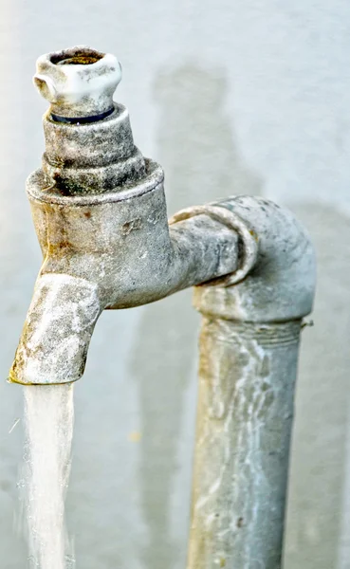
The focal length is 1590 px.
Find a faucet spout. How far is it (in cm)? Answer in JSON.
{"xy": [56, 331], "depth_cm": 33.4}
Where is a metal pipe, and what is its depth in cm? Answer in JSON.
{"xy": [248, 396], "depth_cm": 41.0}
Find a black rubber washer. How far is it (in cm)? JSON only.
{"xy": [82, 118], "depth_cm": 32.7}
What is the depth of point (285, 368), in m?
0.411
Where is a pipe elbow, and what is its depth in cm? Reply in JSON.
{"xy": [269, 269], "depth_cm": 39.5}
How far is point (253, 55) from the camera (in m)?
0.463
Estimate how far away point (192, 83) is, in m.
0.471
